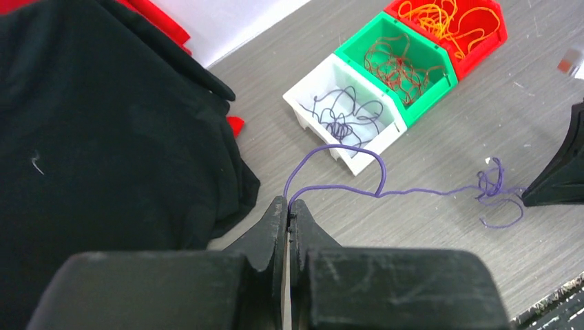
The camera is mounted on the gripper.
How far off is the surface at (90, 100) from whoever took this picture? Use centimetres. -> 29.7 cm.
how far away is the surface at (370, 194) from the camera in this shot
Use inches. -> 20.0 in.
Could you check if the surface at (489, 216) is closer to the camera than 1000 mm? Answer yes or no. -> Yes.
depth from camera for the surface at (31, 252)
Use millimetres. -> 300 mm.
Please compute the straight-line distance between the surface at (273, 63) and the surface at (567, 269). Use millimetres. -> 610 mm.
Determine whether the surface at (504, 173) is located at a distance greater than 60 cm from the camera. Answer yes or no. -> No.
